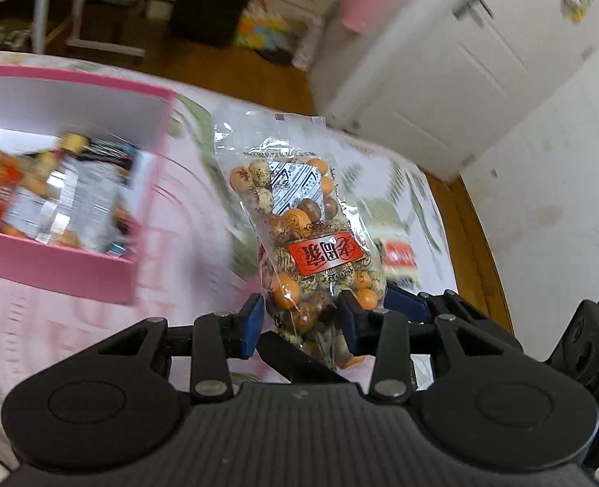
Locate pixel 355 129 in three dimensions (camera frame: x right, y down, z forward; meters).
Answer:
(0.284, -0.574, 1.454)

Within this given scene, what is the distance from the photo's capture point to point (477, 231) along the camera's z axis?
158.5 centimetres

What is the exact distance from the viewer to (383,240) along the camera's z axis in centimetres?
42.4

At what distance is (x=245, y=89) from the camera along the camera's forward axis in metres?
1.264

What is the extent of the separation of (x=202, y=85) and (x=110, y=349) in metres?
1.328

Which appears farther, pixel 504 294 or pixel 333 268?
pixel 504 294

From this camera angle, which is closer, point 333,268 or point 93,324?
point 333,268

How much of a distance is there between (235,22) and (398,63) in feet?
2.710

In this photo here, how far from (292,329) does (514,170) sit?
1.789 metres

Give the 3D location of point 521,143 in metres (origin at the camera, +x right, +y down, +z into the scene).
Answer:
(1.262, -0.548, 1.323)

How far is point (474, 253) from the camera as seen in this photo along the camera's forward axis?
5.182ft

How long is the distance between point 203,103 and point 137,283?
1.054 feet

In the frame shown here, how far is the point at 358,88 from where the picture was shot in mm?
1243

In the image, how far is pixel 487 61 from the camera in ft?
3.414

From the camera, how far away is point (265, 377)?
29.1 centimetres

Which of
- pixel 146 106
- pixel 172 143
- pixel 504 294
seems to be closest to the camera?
pixel 146 106

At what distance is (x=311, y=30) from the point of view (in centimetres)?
140.0

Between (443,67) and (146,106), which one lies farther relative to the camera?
(443,67)

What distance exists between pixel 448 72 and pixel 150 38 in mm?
1443

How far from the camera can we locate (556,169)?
44.29 inches

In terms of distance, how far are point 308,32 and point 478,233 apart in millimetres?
1516

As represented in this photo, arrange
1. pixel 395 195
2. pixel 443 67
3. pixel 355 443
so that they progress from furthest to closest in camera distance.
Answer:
1. pixel 443 67
2. pixel 395 195
3. pixel 355 443

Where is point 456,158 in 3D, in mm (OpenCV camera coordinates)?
(959, -506, 1632)
